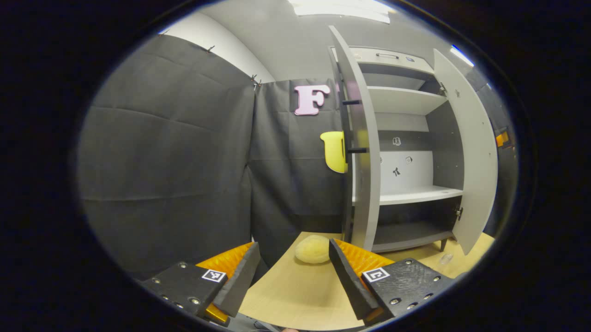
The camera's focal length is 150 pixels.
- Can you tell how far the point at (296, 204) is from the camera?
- 904 mm
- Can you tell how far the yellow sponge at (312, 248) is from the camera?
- 539 mm
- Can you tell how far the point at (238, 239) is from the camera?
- 813 mm
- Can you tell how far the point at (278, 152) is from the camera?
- 965 mm
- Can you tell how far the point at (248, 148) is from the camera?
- 1026 mm
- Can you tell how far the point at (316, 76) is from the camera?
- 2841 mm
